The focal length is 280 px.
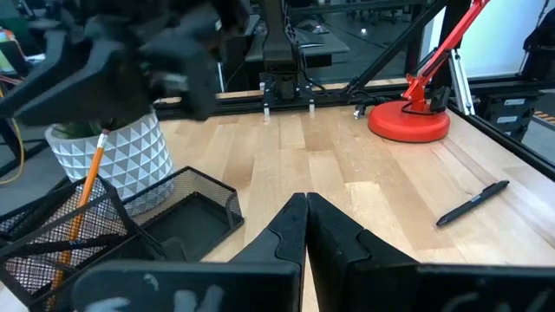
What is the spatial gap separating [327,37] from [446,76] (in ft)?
1.955

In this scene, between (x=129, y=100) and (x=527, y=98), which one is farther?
(x=527, y=98)

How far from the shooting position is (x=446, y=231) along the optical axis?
321mm

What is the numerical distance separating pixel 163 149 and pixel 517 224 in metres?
0.458

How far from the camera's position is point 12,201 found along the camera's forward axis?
6.221 ft

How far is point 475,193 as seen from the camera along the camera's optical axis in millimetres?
372

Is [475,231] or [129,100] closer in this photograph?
[129,100]

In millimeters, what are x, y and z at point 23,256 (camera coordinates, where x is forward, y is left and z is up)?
(232, 213, -82)

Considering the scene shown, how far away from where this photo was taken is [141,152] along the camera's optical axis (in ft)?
1.192

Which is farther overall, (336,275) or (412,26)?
(412,26)

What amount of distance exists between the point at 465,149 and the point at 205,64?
17.80 inches

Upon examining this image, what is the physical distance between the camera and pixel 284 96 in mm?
674

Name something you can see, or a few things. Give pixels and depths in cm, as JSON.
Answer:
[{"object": "orange pencil", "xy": [87, 191], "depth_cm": 28.8}]

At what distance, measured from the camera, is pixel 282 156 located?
496mm

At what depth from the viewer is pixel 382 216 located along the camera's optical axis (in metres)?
0.351

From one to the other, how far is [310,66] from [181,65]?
83.0 cm

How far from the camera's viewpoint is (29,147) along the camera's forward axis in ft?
8.417

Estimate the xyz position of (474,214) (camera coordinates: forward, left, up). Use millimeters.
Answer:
(339, -237, -68)
